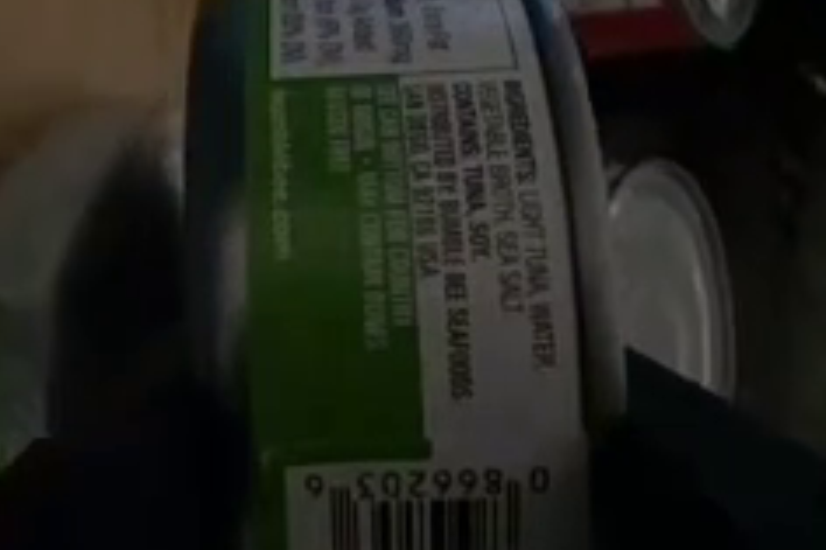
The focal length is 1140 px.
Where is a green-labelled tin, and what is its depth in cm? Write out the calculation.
Position in the image: (393, 348)
Edges: (219, 366), (579, 349)
Size in the image = sqrt((579 - 219)^2 + (366 - 349)^2) = 360 px
Actual size ≈ 2.6 cm
Depth = focal length * actual size / size in the image = 1140 * 2.6 / 360 = 8.2 cm
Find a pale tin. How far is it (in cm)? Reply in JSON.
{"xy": [36, 292], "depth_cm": 15.9}
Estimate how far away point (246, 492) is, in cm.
8.3
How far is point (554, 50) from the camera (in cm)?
9.3
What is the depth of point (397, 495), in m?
0.082
